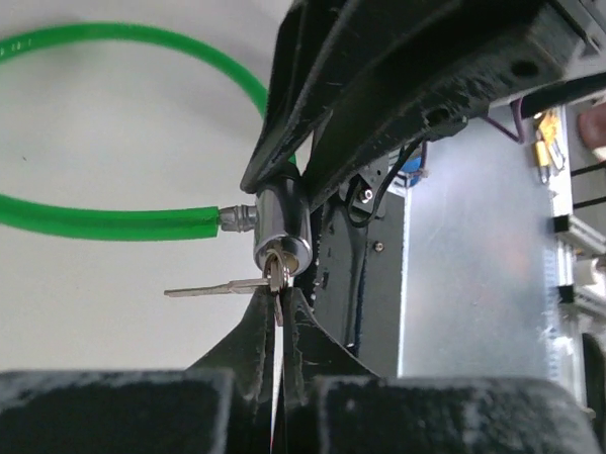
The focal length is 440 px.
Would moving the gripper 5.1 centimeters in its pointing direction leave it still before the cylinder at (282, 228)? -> No
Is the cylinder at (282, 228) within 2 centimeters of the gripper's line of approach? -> Yes
